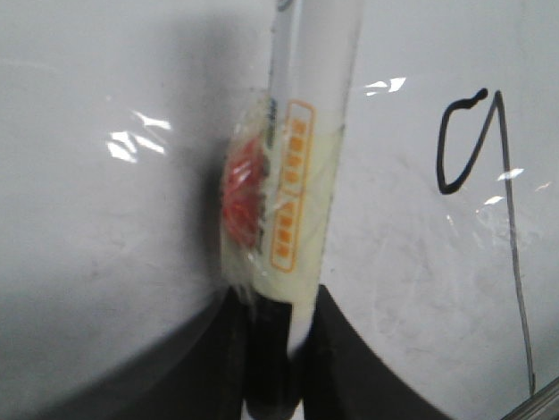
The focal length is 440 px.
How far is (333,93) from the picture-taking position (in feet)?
0.268

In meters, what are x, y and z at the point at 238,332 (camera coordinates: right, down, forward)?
(-0.008, 0.024, 0.089)

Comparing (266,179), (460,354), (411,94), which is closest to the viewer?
(266,179)

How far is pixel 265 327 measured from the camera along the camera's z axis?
101 mm

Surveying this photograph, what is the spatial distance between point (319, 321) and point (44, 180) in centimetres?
7.1

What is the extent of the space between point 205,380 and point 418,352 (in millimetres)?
133

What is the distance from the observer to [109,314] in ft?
0.391

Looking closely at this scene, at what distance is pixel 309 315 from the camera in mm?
94

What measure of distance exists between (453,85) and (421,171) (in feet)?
0.108

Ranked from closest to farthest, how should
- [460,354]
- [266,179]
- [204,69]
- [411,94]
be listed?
[266,179] < [204,69] < [411,94] < [460,354]

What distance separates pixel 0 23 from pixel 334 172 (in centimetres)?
7.8

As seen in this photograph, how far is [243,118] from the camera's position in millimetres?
114

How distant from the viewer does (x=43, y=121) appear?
101 mm

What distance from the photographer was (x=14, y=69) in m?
0.096

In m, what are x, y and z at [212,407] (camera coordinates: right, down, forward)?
(-0.010, 0.028, 0.065)

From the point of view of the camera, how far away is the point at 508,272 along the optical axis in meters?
0.199

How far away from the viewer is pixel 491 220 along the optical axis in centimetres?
18.6

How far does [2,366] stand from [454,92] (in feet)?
0.530

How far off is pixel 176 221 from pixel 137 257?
1.4 cm

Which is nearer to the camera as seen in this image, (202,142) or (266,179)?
(266,179)

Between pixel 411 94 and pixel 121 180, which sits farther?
pixel 411 94

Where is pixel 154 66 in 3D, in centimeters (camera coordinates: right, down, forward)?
(-3.1, -3.6, 10.9)

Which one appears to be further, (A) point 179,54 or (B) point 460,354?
(B) point 460,354
